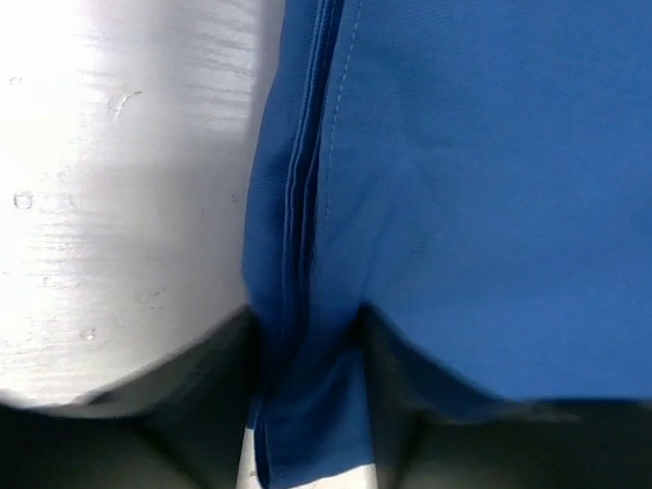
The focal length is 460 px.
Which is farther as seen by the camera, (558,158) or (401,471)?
(558,158)

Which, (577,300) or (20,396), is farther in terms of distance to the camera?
(577,300)

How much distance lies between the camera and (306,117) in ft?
0.39

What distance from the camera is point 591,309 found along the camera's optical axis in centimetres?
18.4

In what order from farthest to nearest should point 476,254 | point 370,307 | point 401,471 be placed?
point 476,254 → point 370,307 → point 401,471

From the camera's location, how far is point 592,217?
0.17 metres

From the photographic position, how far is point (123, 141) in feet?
0.39

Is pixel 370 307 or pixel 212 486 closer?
pixel 212 486

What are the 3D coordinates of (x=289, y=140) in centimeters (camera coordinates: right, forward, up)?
(-0.9, 11.9, 2.7)

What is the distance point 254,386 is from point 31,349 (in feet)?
0.22

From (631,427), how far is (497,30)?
4.88 inches

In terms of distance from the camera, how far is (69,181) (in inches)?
4.69

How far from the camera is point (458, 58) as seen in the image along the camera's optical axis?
0.423 ft

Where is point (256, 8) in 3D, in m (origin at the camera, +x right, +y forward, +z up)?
(-0.018, 0.119, 0.061)

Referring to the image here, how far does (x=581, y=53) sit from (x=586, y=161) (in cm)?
3.7

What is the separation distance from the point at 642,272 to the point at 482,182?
0.303ft

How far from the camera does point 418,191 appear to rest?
143 mm

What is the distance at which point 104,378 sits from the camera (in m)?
0.14

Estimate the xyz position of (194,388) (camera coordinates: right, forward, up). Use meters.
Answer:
(-0.023, 0.079, -0.025)

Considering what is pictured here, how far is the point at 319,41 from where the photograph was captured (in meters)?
0.11

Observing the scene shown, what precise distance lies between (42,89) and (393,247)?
0.342 ft

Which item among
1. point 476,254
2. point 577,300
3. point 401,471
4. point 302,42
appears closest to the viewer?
point 401,471

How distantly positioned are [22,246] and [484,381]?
0.17 metres
